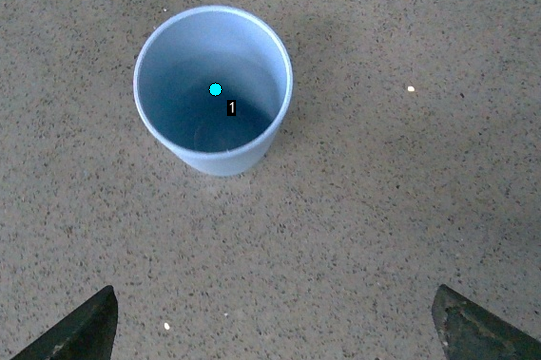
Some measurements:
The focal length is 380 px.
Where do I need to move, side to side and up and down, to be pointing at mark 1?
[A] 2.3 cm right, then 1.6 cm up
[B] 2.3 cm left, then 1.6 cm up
B
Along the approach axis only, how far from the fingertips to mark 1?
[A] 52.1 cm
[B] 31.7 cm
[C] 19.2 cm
C
